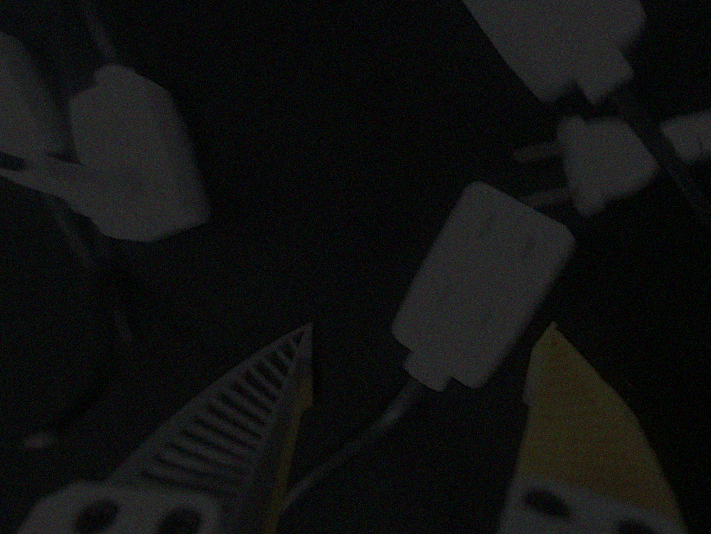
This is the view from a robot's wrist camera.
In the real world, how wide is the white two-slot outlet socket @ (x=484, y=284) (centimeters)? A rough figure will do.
Just about 3 centimeters.

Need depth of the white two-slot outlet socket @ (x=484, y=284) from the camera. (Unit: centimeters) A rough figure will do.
Its depth is about 14 centimeters.

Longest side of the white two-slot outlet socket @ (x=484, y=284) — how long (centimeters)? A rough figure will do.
I make the white two-slot outlet socket @ (x=484, y=284) about 5 centimeters.

